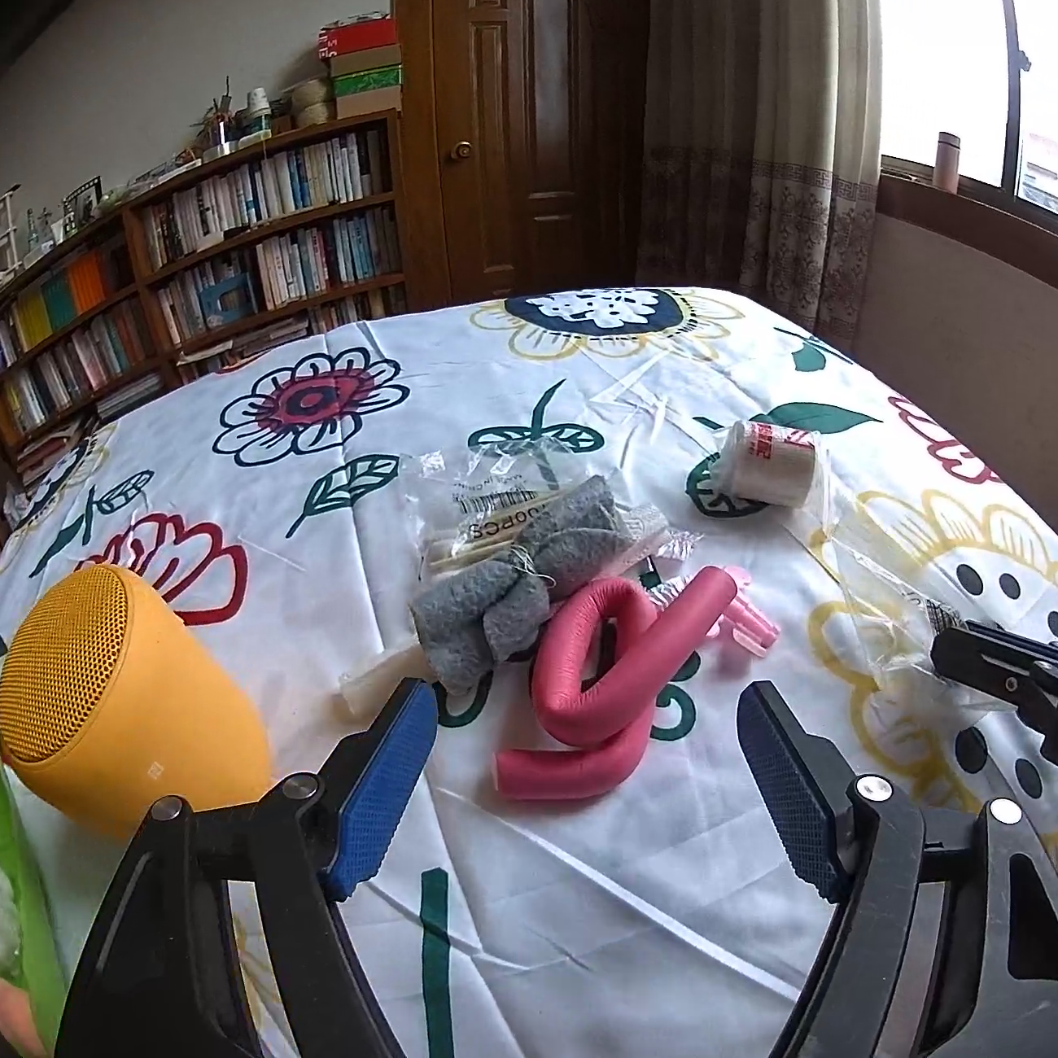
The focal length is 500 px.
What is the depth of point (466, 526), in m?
0.198
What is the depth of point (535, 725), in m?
0.154
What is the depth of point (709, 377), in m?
0.321
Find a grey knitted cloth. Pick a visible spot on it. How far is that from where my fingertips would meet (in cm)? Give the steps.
Where the fingertips would meet: pixel (584, 682), depth ≈ 13.1 cm
Grey knitted cloth: pixel (482, 615), depth ≈ 14.9 cm
Forward = object depth − fingertip depth = 14.9 − 13.1 = 1.8 cm
Right of the fingertips ≈ -3.1 cm
Down from the fingertips ≈ -1.5 cm
Straight-line distance = √(forward² + right² + down²) = √(1.8² + (-3.1)² + (-1.5)²) = 3.9 cm
